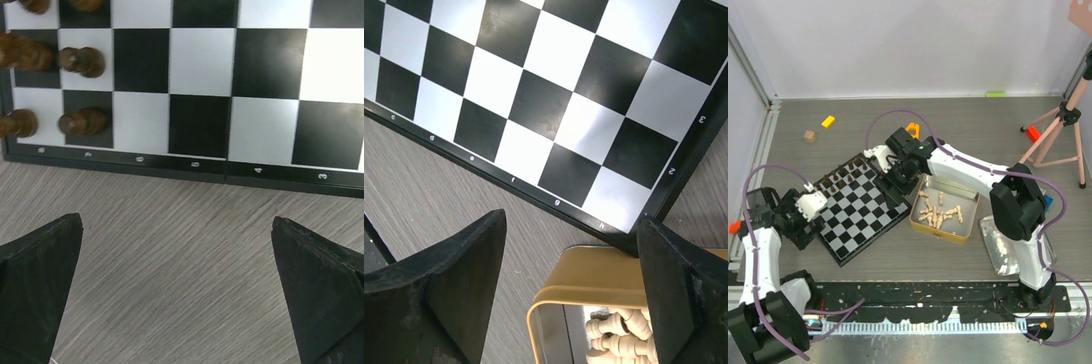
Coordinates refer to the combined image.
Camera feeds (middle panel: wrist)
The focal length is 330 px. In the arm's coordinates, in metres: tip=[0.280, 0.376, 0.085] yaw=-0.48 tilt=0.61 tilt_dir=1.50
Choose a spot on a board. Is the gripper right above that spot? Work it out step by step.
Board: pixel (518, 91)
Spot straight below the gripper: (594, 184)
Offset right in the image ≈ -0.046 m
Offset up in the image ≈ 0.053 m
Image right, in the arm's axes = (cos(yaw), sin(yaw)) = (cos(-0.48), sin(-0.48)) = (0.887, -0.462)
Image up, in the arm's axes = (-sin(yaw), cos(yaw)) = (0.462, 0.887)
Move = offset right × image right + offset up × image up = -0.046 × (0.887, -0.462) + 0.053 × (0.462, 0.887) = (-0.016, 0.068) m
New position = tip + move = (0.280, 0.376) + (-0.016, 0.068) = (0.264, 0.444) m
Distance to move = √((-0.016)² + 0.068²) = 0.070 m
Lined up (within 0.02 m)? 0.070 ≥ 0.02, so no
